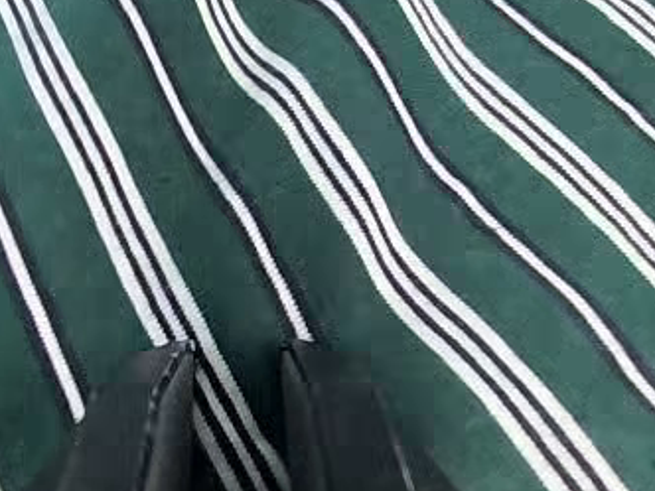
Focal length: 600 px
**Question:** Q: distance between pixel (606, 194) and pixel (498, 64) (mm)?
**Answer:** distance from pixel (606, 194) to pixel (498, 64) is roughly 35 millimeters

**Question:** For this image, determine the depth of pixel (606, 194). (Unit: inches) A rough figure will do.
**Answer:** Relative to the camera, pixel (606, 194) sits at a depth of 5 inches.

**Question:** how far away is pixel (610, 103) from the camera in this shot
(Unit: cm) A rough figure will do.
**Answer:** The camera is separated from pixel (610, 103) by 13 centimeters.

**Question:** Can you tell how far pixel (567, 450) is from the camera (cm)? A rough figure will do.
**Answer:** Pixel (567, 450) sits 10 centimeters from the camera.

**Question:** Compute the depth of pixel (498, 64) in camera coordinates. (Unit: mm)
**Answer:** The estimated depth of pixel (498, 64) from the camera is 137 millimeters.

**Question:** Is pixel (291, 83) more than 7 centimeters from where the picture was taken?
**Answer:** Yes

